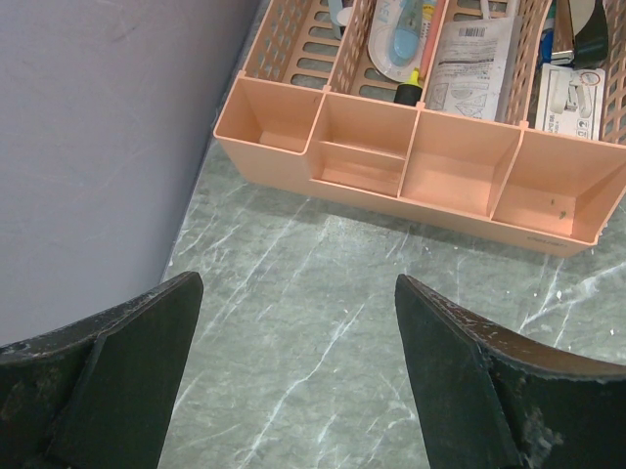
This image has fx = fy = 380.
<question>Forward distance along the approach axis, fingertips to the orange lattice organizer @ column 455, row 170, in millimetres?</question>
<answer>193</answer>
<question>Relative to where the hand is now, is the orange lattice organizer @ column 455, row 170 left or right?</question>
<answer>right</answer>
